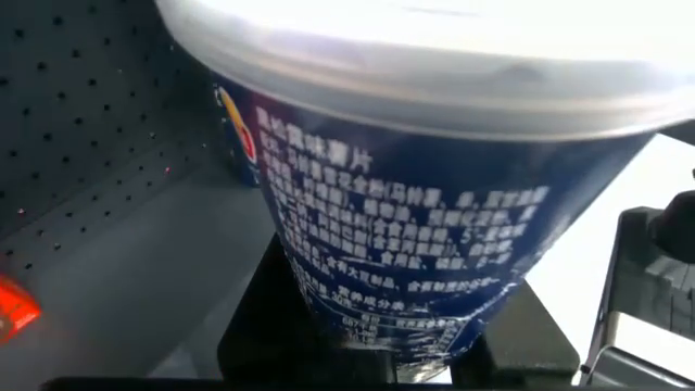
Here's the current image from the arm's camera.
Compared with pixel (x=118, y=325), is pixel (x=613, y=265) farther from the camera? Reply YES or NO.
YES.

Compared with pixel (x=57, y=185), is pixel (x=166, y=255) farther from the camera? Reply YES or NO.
YES.

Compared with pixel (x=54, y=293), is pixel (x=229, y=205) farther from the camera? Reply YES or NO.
YES.

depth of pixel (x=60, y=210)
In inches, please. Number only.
12.3

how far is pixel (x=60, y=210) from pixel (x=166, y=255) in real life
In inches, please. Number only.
4.0

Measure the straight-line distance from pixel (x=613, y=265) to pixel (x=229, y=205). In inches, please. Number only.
19.4

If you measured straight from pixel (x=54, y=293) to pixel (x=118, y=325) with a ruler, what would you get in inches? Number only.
2.6

